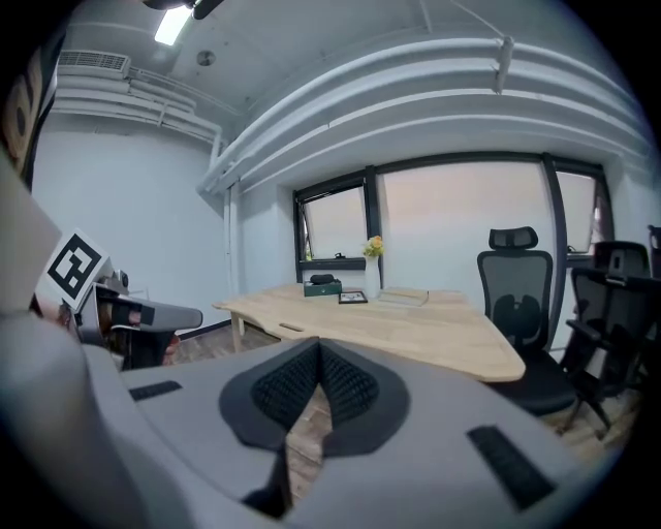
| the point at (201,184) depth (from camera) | 1.52 m |
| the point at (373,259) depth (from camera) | 0.83 m |
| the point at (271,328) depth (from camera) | 0.54 m |
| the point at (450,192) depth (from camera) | 1.00 m |
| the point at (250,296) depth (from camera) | 1.04 m |
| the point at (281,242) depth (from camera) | 1.60 m |
